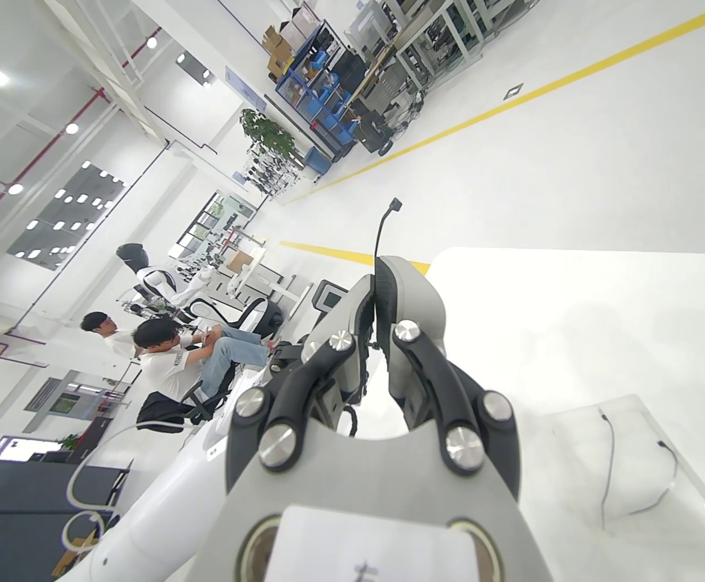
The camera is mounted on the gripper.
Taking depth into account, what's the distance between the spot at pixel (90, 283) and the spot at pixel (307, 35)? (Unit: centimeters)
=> It's about 620.3 centimeters.
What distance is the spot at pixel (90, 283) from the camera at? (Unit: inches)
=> It's roughly 193.7 inches from the lens.
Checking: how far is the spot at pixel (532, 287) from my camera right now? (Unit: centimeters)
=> Around 38.6 centimeters.
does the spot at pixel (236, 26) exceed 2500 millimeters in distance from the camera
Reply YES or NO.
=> YES
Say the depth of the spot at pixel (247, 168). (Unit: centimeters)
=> Depth: 579.5 centimeters.
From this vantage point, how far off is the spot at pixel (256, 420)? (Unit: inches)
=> Its depth is about 2.6 inches.
